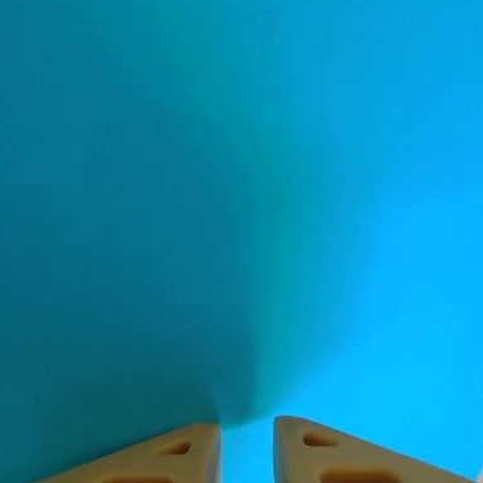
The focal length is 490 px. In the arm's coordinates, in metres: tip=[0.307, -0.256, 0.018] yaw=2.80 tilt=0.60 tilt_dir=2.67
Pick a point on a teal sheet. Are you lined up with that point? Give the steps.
Teal sheet: at (308, 189)
Spot straight below the gripper: (233, 428)
Error right in the image ≈ 0.014 m
Error up in the image ≈ 0.047 m
Image right, in the arm's axes = (cos(yaw), sin(yaw)) = (cos(2.80), sin(2.80)) = (-0.942, 0.335)
Image up, in the arm's axes = (-sin(yaw), cos(yaw)) = (-0.335, -0.942)
Move = error right × image right + error up × image up = 0.014 × (-0.942, 0.335) + 0.047 × (-0.335, -0.942) = (-0.029, -0.040) m
New position = tip + move = (0.307, -0.256) + (-0.029, -0.040) = (0.278, -0.296) m
Distance to move = √((-0.029)² + (-0.040)²) = 0.049 m
Lined up (within 0.02 m)? 0.049 ≥ 0.02, so no
